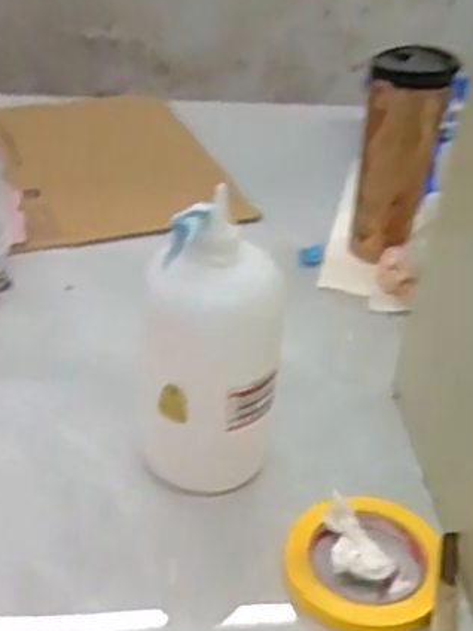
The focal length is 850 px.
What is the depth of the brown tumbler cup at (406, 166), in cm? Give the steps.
Endpoints: (422, 44), (359, 258)
Real size: about 21.0 cm
Size in the image = sqrt((422 - 359)^2 + (258 - 44)^2) = 223 px
Depth = focal length * real size / size in the image = 850 * 21.0 / 223 = 80.0 cm
